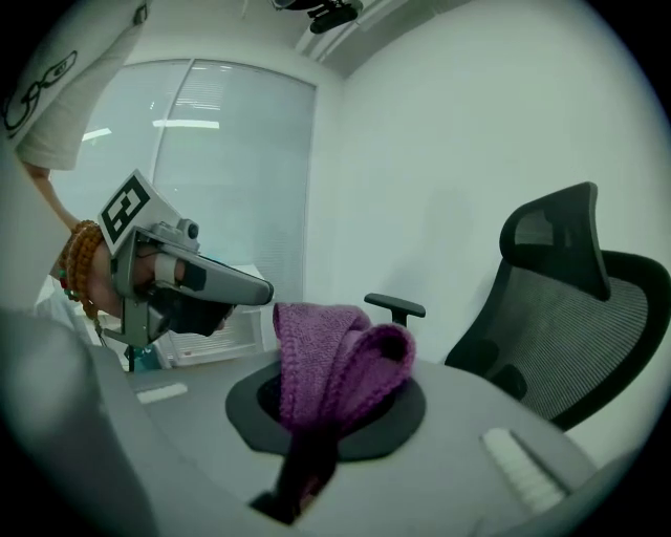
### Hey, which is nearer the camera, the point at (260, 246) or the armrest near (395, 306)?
the armrest near (395, 306)

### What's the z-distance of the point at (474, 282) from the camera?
about 0.535 m

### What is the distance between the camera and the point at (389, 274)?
about 0.921 m

